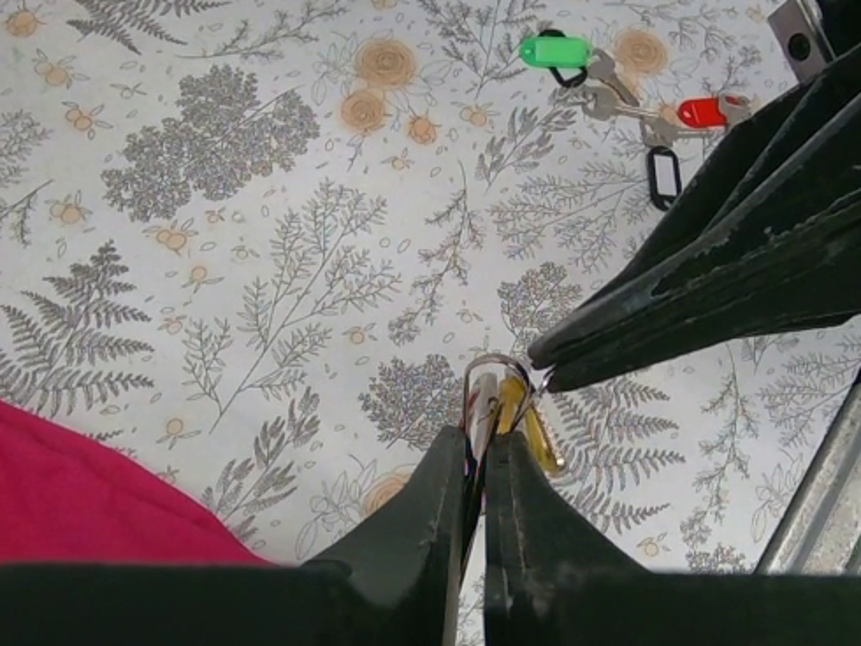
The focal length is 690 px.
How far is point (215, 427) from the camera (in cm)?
36.1
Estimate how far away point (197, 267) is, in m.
0.39
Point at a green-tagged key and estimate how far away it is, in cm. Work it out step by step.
Location: (543, 51)
Endpoints: (520, 52), (589, 52)
Apparent size = 589 − 520 = 69 px
Real size ≈ 4.7 cm
Depth = focal length × real size ÷ apparent size = 690 × 4.7 ÷ 69 = 47.0 cm
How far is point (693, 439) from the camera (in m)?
0.40
